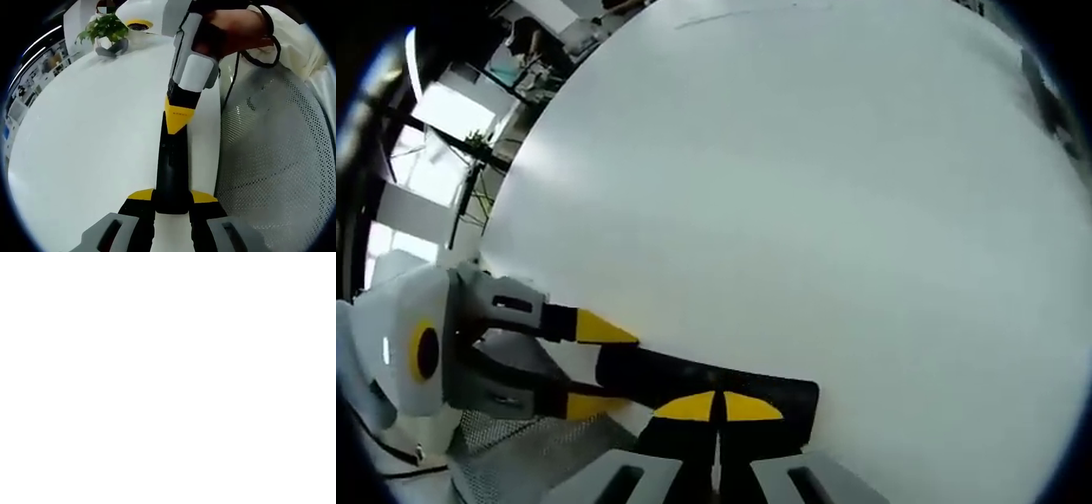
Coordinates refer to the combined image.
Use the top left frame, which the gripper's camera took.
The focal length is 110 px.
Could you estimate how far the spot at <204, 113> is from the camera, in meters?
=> roughly 0.202 m
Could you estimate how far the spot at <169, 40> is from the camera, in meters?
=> roughly 0.614 m
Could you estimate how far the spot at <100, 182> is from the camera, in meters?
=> roughly 0.123 m
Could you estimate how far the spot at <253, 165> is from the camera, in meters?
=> roughly 0.124 m
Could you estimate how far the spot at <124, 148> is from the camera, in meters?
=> roughly 0.156 m
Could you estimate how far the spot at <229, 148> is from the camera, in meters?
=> roughly 0.170 m
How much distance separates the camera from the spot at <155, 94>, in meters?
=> roughly 0.225 m
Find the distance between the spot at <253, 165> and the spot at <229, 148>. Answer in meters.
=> roughly 0.054 m
